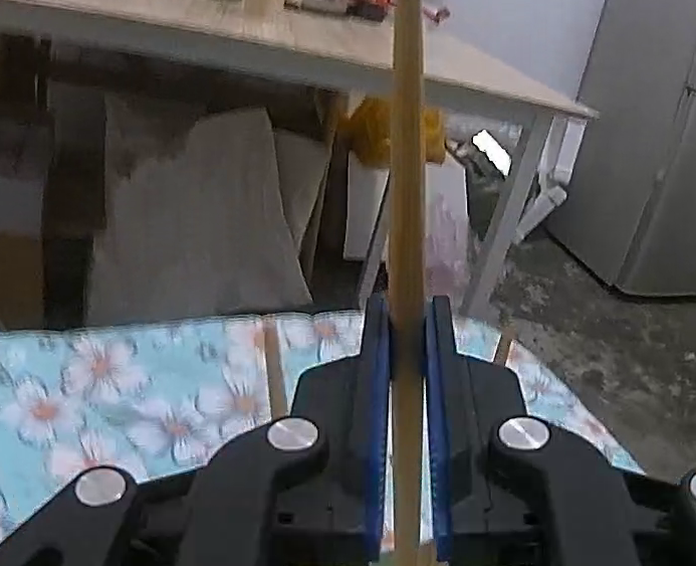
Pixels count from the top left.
Prompt: How far into the scene is the spot at pixel [584, 339], counting from the camera? No need to be exact.
Response: 168 centimeters.

Prompt: What's the depth to the spot at pixel [533, 32]? No need to be exact.
Response: 205 centimeters.

Prompt: I want to know how far the spot at pixel [226, 78] is from the camera. No need to be exact.
Response: 158 centimeters.

Prompt: Let me know the depth of the spot at pixel [418, 382]. No need to be exact.
Response: 12 centimeters.

Prompt: The spot at pixel [614, 46] and the spot at pixel [92, 499]: which one is nearer to the camera?
Response: The spot at pixel [92, 499].

Prompt: Work out how far the spot at pixel [584, 339] is from the spot at pixel [614, 46]. No need to be exact.
Response: 109 centimeters.

Prompt: Give me the depth of the spot at pixel [49, 379]. No need to be exact.
Response: 43 centimeters.

